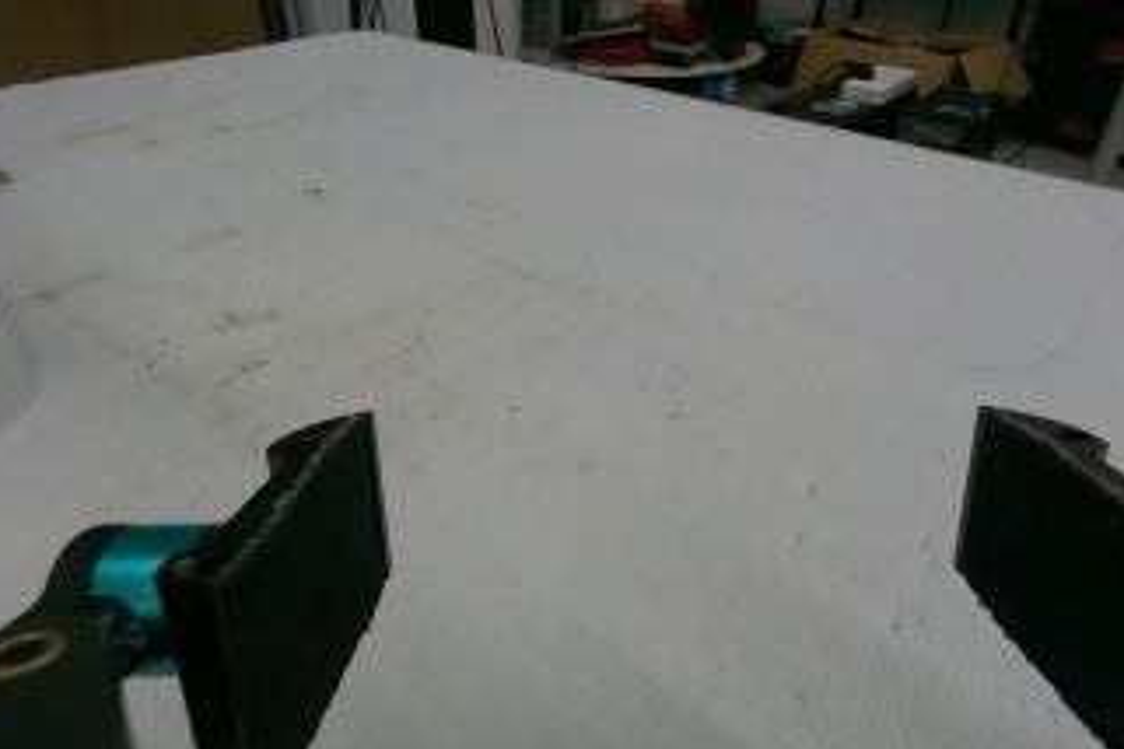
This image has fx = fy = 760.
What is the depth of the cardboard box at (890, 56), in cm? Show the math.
Physical size ≈ 61.6 cm
Endpoints: (805, 52), (1022, 64)
Apparent size = √((1022 − 805)² + (64 − 52)²) = 217 px
Depth = focal length × physical size / apparent size = 760 × 61.6 / 217 = 215.7 cm
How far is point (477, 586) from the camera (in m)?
0.163
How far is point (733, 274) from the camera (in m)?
0.281
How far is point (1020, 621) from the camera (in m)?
0.092
